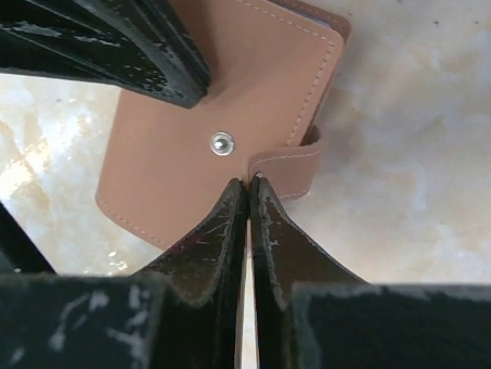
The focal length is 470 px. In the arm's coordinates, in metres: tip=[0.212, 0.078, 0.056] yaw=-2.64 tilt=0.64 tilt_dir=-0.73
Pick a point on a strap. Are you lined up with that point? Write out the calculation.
Strap: pixel (288, 170)
Where the gripper would land if lowered straight down: (279, 145)
Gap right in the picture ≈ 0.010 m
Gap up in the picture ≈ 0.001 m
Picture right, in the arm's axes = (cos(yaw), sin(yaw)) = (cos(-2.64), sin(-2.64)) = (-0.877, -0.481)
Picture up, in the arm's axes = (-sin(yaw), cos(yaw)) = (0.481, -0.877)
Move = gap right × picture right + gap up × picture up = 0.010 × (-0.877, -0.481) + 0.001 × (0.481, -0.877) = (-0.008, -0.006) m
Goal = tip + move = (0.212, 0.078) + (-0.008, -0.006) = (0.204, 0.072) m
Distance to move = √((-0.008)² + (-0.006)²) = 0.010 m
Lined up (within 0.02 m)? 0.010 < 0.02, so yes
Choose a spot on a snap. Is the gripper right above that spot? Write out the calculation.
Snap: pixel (220, 144)
Where the gripper would land if lowered straight down: (279, 145)
Gap right in the picture ≈ -0.016 m
Gap up in the picture ≈ 0.008 m
Picture right, in the arm's axes = (cos(yaw), sin(yaw)) = (cos(-2.64), sin(-2.64)) = (-0.877, -0.481)
Picture up, in the arm's axes = (-sin(yaw), cos(yaw)) = (0.481, -0.877)
Move = gap right × picture right + gap up × picture up = -0.016 × (-0.877, -0.481) + 0.008 × (0.481, -0.877) = (0.018, 0.001) m
Goal = tip + move = (0.212, 0.078) + (0.018, 0.001) = (0.230, 0.079) m
Distance to move = √(0.018² + 0.001²) = 0.018 m
Lined up (within 0.02 m)? 0.018 < 0.02, so yes
